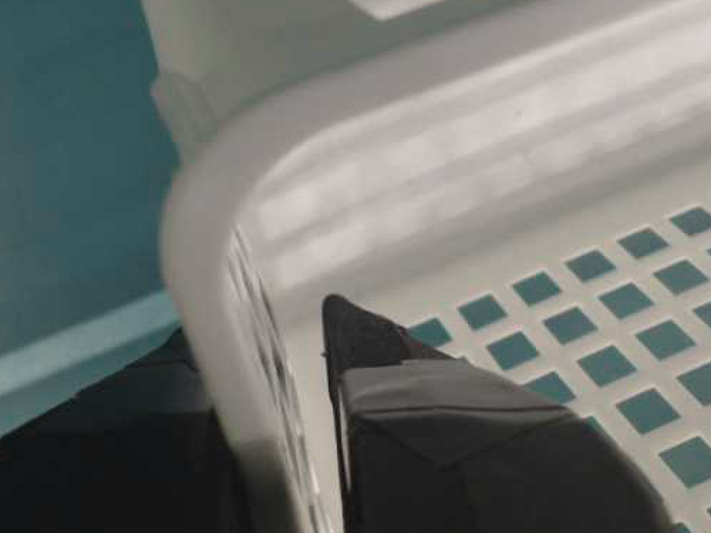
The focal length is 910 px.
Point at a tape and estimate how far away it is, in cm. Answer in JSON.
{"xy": [20, 365], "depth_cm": 28.8}
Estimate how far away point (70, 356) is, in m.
0.292
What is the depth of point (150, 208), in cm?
27.9
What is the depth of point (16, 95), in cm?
25.6
